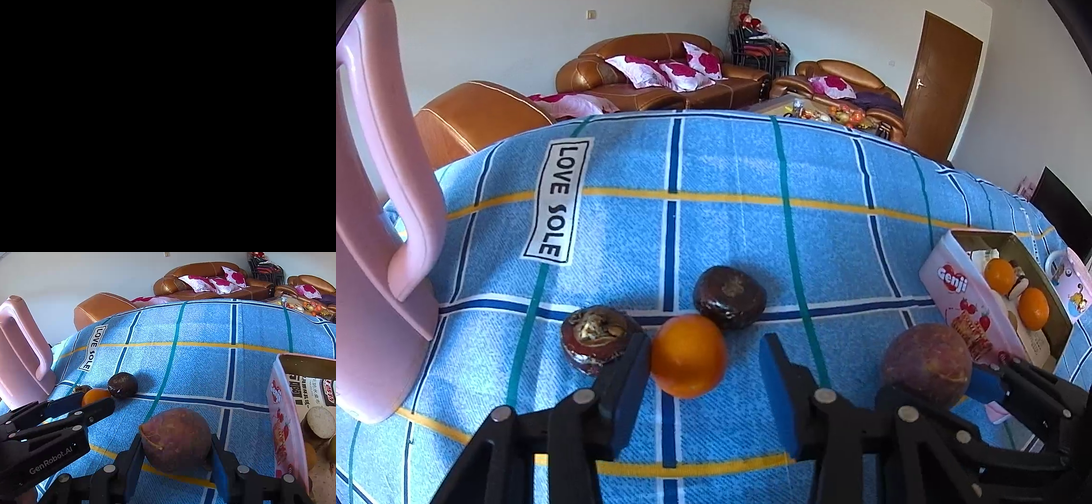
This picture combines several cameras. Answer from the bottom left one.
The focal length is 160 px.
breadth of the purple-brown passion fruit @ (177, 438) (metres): 0.044
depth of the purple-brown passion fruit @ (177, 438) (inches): 3.6
